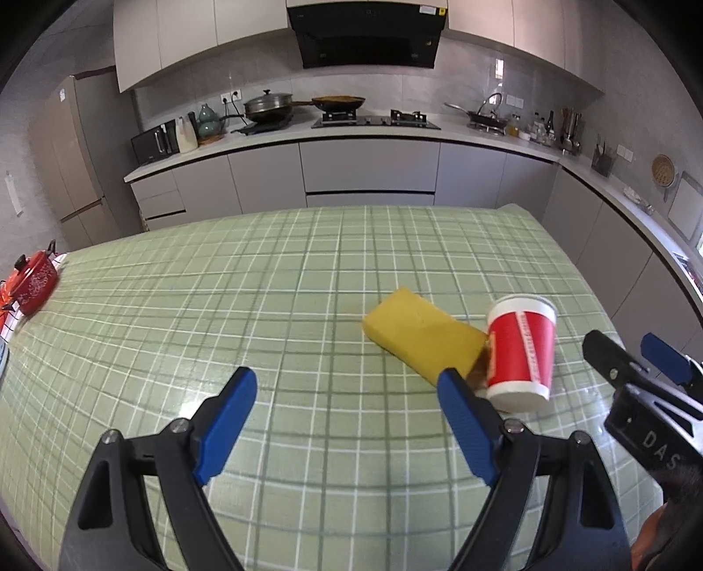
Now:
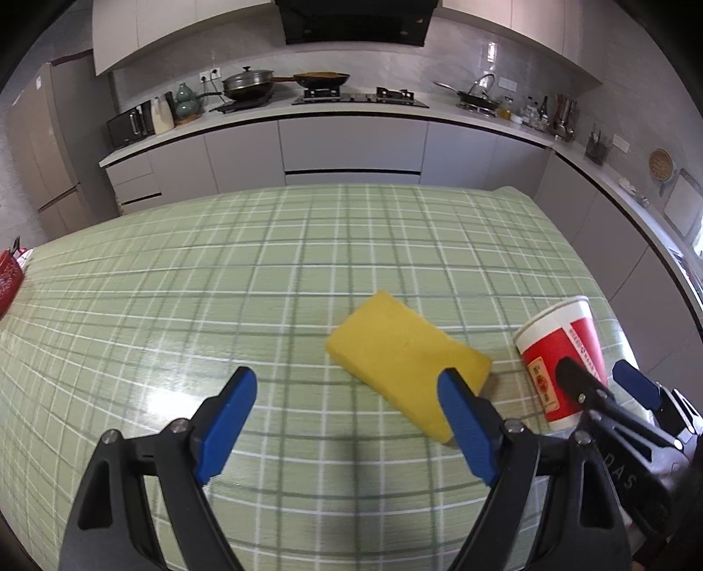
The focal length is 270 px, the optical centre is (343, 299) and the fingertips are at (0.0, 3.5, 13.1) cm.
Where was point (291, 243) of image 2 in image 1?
[329, 253]
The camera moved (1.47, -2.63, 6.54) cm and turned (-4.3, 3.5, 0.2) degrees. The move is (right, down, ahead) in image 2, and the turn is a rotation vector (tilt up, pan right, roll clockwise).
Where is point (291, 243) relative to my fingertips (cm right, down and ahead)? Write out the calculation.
Same point in image 1: (329, 253)
Lens distortion: small
With the camera's turn undone = (329, 253) rotated by (4.3, -3.5, -0.2) degrees = (312, 232)
Shift in x = 312 - 291 = 21 px
Pixels from centre = 312 - 343 = -31 px
Depth = (focal length × move right - pixels from centre × move ahead) / shift = (270 × 1.47 - (-31) × 6.54) / 21 = (396.9 - (-202.74)) / 21 = 599.64 / 21 = 28.6 cm
Right of the camera ≈ -5.6 cm
Down from the camera ≈ -6.2 cm
From the fingertips = (right, down, depth) - fingertips = (-5.6, -6.2, 28.6) - (0.0, 3.5, 13.1) = (-5.6, -9.7, 15.5) cm
Would the fingertips close on that exact spot? no
